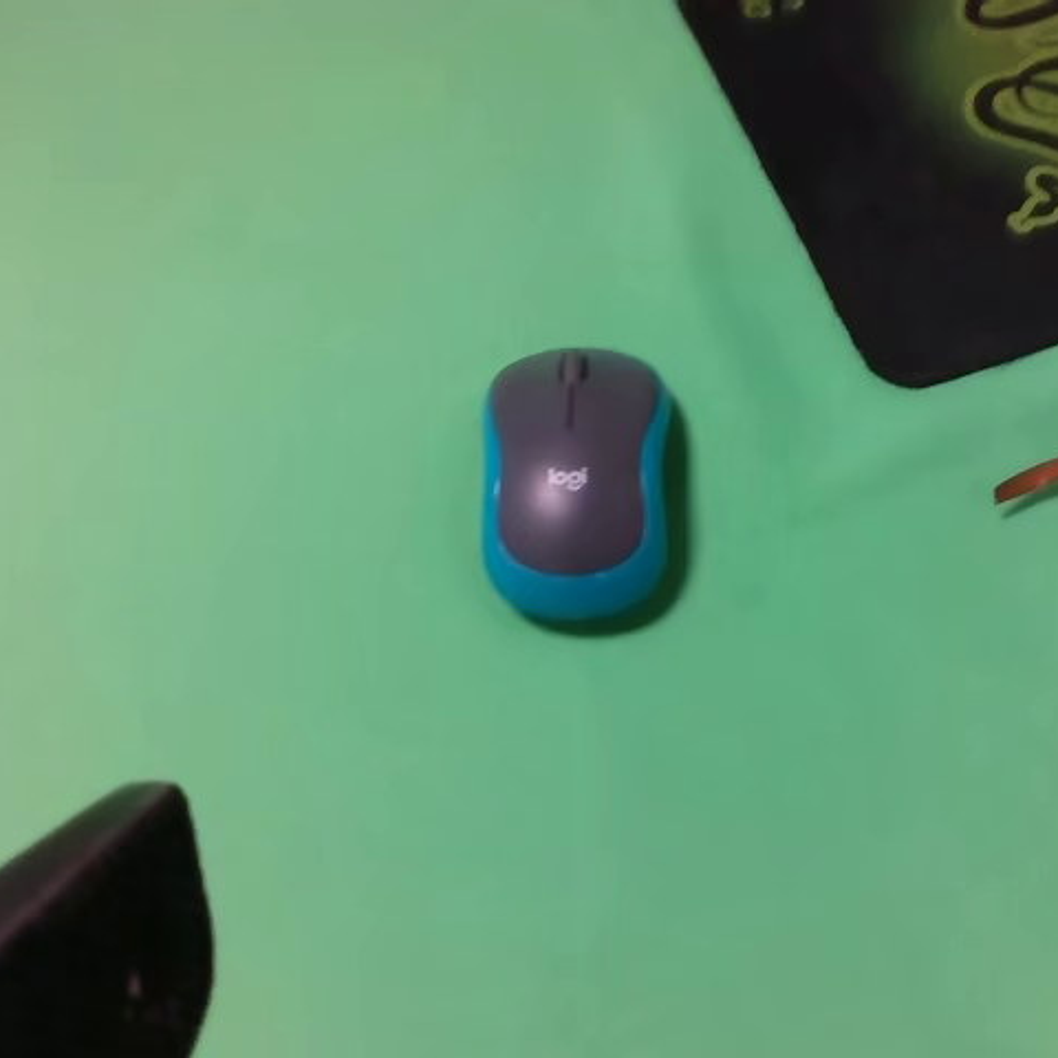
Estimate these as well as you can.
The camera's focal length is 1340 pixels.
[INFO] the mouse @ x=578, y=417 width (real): 5.2 centimetres.
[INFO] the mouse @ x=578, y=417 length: 8.6 centimetres.
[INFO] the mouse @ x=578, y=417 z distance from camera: 39.9 centimetres.
